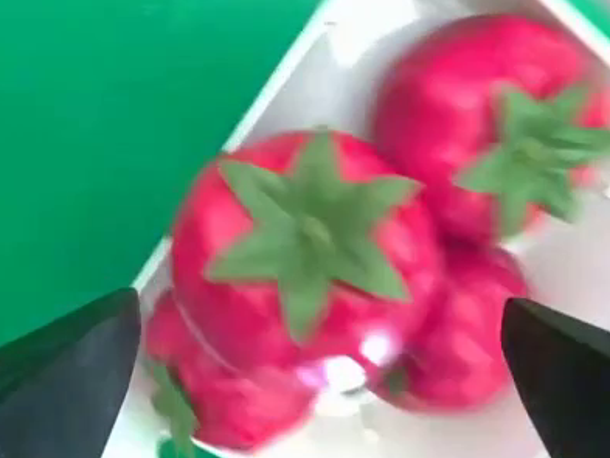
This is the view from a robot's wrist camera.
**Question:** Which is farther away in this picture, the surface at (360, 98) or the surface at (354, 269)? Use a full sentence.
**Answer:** Of the surface at (360, 98) and the surface at (354, 269), the camera is farther from the surface at (360, 98).

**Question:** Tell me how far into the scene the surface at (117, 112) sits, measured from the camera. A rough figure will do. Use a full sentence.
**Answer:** The image puts the surface at (117, 112) at a depth of 193 millimeters.

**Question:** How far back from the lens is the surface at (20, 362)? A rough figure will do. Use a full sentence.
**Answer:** The camera is separated from the surface at (20, 362) by 68 millimeters.

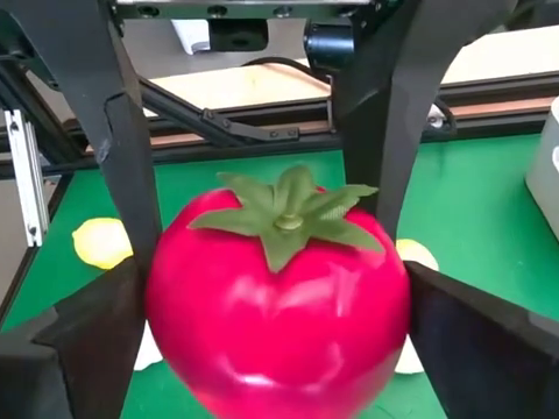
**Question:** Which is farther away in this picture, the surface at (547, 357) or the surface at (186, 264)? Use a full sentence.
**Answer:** Of the surface at (547, 357) and the surface at (186, 264), the camera is farther from the surface at (186, 264).

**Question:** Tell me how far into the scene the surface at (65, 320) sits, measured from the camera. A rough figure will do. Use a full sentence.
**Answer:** The image puts the surface at (65, 320) at a depth of 64 millimeters.

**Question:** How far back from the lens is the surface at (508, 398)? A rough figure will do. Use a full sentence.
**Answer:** The camera is separated from the surface at (508, 398) by 74 millimeters.

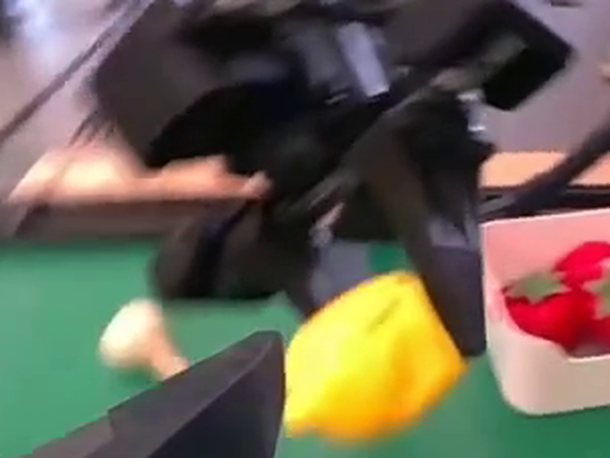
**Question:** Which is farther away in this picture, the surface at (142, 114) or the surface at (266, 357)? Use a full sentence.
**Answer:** Of the surface at (142, 114) and the surface at (266, 357), the camera is farther from the surface at (142, 114).

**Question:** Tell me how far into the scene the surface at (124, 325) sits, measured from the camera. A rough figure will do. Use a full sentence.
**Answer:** The image puts the surface at (124, 325) at a depth of 525 millimeters.

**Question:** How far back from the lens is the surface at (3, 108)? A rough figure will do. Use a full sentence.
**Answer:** The camera is separated from the surface at (3, 108) by 3239 millimeters.

